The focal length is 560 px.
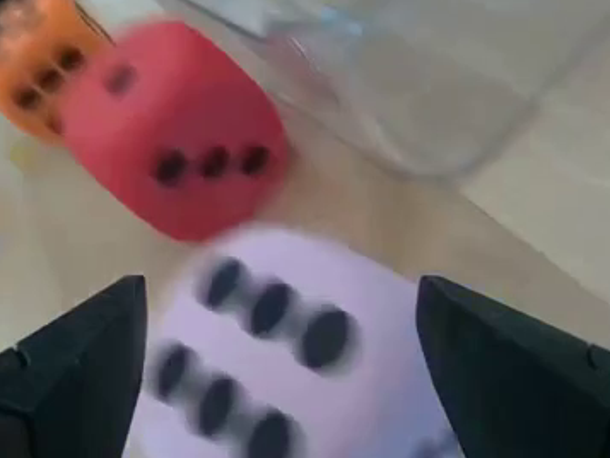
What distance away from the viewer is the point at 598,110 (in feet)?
0.721

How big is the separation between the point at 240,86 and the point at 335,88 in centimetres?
7.0

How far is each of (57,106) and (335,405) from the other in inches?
11.82

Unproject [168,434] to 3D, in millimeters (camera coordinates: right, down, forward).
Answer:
(-37, 55, 148)

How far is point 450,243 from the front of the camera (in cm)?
22.2

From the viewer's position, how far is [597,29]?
23.6 centimetres

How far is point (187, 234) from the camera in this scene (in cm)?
26.2

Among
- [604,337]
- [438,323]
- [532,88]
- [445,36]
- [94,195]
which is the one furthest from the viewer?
[94,195]

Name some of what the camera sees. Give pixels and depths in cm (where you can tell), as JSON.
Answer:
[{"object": "clear glossy bin", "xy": [410, 21]}, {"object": "pink die", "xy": [282, 363], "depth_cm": 14.2}]

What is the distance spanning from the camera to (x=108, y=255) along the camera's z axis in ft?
1.020

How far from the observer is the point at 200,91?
22.4 centimetres

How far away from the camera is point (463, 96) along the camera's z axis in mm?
250

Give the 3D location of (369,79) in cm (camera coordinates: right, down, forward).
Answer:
(3.2, -7.5, 28.1)

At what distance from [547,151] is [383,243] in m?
0.071

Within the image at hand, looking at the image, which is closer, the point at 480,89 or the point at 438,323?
the point at 438,323

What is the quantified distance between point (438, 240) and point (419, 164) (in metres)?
0.038

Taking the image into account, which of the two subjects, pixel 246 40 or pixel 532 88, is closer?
pixel 532 88

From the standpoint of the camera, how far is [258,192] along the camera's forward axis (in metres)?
0.269
